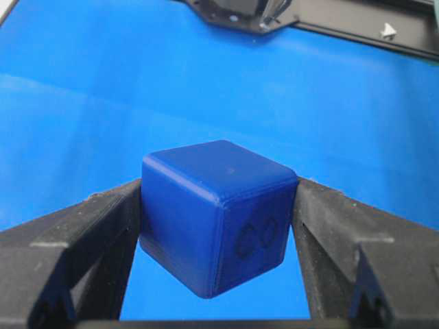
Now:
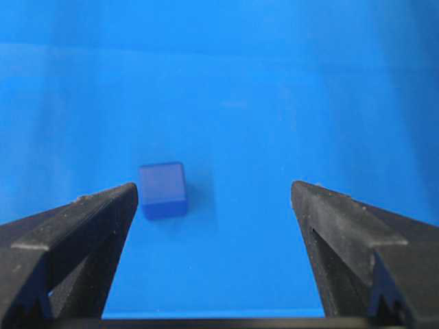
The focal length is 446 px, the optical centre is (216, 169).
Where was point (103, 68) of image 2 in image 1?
[129, 122]
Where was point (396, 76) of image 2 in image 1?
[386, 176]
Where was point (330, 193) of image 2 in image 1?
on the gripper
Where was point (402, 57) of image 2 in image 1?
[393, 160]
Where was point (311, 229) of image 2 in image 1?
on the gripper
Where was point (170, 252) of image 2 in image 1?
[165, 299]
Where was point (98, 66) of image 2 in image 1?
[125, 120]
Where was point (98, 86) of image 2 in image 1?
[122, 136]
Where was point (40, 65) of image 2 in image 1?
[73, 109]
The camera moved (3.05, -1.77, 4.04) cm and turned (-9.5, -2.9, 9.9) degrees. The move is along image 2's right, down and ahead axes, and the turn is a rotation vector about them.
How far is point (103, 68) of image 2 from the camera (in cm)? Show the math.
Same point in image 1: (129, 122)
Lens distortion: small
With the camera's turn undone = (129, 122) rotated by (9.5, 2.9, -9.9) degrees = (137, 61)
Parallax in x = 137 - 103 = 34 px
Pixels from centre = 137 - 216 = -79 px
Depth = (focal length * move right - pixels from centre * move ahead) / parallax = (446 * 3.05 - (-79) * 4.04) / 34 = (1360.3 - (-319.16)) / 34 = 1679.46 / 34 = 49.4 cm
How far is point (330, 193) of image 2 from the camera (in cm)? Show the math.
Same point in image 1: it moves with the camera, so can't triangulate
Depth by eye: about 13.0 cm
